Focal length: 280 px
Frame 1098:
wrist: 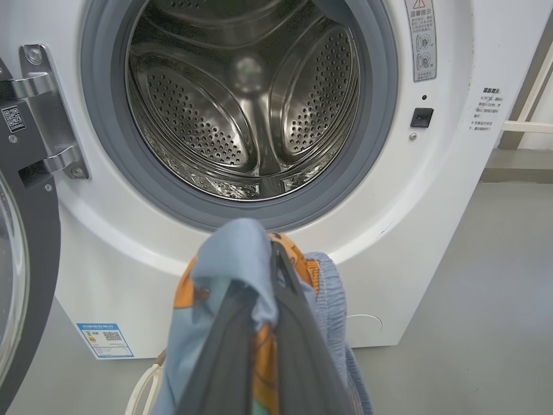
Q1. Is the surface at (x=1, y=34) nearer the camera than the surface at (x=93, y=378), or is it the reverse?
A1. surface at (x=1, y=34)

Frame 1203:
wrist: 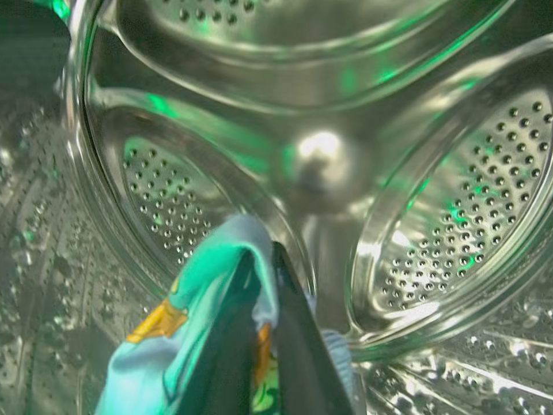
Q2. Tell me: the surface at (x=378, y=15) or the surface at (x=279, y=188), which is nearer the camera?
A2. surface at (x=378, y=15)

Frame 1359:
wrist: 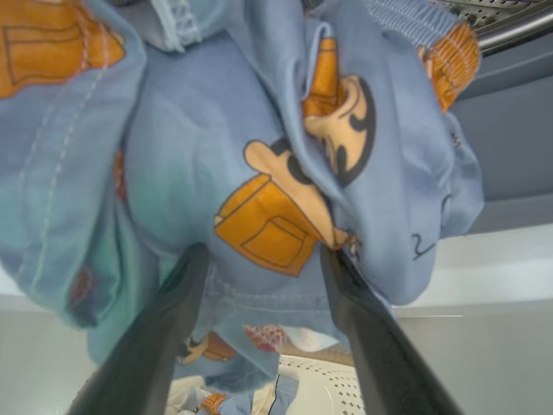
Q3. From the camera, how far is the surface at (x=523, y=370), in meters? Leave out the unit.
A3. 0.390

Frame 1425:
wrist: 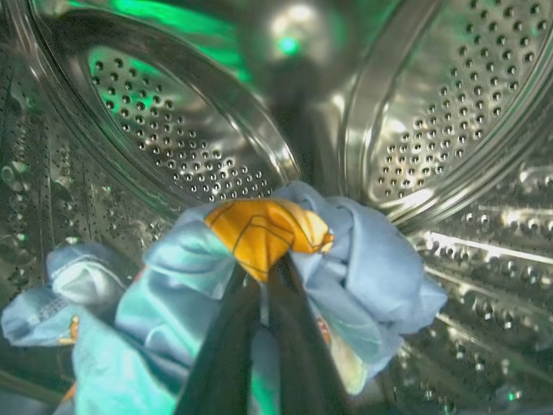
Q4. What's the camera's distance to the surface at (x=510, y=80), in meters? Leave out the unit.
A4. 0.267

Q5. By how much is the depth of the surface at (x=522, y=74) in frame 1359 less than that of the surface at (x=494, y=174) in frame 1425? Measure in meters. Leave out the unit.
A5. 0.192

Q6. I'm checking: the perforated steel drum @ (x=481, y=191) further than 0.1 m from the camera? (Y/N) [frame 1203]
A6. Y

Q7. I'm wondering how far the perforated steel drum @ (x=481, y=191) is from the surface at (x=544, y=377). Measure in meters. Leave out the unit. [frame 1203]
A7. 0.179

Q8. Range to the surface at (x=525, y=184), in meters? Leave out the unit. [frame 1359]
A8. 0.092

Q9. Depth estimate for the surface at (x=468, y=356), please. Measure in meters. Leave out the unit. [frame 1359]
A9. 0.389

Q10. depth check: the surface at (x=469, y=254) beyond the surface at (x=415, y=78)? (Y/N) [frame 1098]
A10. Y

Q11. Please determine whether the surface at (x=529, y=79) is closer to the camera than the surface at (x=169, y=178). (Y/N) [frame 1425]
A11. Y

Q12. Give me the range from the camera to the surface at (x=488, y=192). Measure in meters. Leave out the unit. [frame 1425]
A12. 0.307

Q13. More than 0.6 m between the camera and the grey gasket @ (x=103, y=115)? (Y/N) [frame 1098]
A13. N

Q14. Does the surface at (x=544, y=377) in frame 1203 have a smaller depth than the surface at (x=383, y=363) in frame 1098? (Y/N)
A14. Y

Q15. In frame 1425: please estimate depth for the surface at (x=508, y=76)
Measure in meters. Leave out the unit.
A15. 0.266

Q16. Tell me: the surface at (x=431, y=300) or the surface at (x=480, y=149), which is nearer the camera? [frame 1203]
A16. surface at (x=480, y=149)

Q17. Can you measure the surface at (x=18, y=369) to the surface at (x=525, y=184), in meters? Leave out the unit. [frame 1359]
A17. 0.520

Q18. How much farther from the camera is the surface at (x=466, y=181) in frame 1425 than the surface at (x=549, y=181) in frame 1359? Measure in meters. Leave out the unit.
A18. 0.234

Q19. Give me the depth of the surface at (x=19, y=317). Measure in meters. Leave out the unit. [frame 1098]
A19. 0.175

